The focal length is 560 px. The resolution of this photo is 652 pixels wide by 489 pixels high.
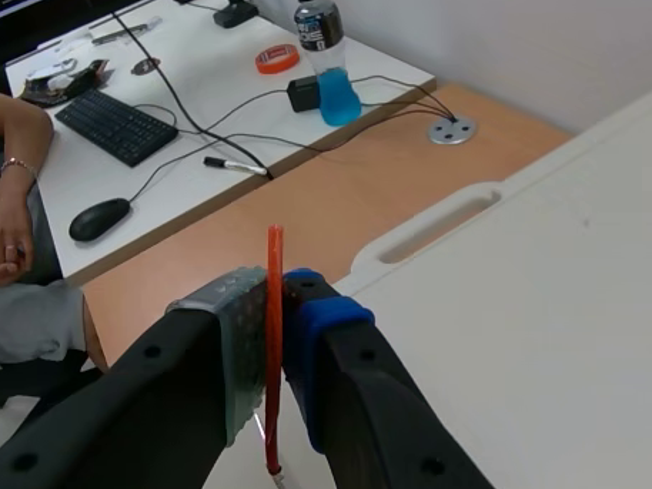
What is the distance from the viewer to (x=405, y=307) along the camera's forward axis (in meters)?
0.357

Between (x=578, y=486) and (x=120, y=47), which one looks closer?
(x=578, y=486)

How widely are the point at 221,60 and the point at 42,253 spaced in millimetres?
571

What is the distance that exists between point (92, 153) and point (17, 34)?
27.4cm

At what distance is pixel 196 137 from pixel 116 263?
29.9 centimetres

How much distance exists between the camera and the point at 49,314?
108.1 cm

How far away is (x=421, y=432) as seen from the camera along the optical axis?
6.9 centimetres

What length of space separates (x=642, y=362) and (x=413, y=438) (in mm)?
276

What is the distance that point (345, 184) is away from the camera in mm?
842

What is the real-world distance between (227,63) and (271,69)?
15.2 centimetres

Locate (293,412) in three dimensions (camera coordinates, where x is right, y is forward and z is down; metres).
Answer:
(-0.019, 0.322, 0.098)

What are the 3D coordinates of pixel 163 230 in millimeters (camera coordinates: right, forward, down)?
(-254, 876, -22)

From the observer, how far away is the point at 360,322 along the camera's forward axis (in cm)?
10.1

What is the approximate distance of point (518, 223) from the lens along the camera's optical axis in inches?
15.18

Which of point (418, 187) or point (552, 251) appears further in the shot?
point (418, 187)

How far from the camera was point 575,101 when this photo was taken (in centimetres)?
76.2

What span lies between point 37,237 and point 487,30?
3.031 ft

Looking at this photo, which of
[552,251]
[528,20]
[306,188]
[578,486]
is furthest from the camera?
[306,188]

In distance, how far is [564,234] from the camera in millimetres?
368

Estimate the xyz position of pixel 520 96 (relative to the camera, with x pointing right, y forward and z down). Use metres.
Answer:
(0.293, 0.852, -0.224)

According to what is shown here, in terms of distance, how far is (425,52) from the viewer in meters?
1.005

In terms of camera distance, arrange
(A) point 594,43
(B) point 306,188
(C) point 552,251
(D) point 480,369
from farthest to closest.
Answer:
(B) point 306,188, (A) point 594,43, (C) point 552,251, (D) point 480,369

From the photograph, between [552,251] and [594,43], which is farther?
[594,43]
